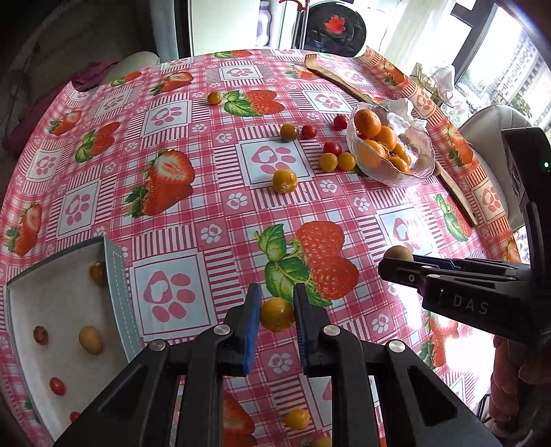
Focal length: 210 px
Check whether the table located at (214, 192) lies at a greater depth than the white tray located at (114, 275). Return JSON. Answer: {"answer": true}
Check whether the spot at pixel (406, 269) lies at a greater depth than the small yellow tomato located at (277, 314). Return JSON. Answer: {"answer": true}
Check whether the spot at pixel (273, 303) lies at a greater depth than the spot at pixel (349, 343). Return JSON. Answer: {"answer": true}
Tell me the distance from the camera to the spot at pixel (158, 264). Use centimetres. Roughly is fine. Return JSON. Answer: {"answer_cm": 16}
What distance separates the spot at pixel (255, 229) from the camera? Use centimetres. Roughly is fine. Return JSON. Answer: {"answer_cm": 19}
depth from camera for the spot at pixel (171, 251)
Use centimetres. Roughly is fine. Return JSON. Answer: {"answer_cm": 17}
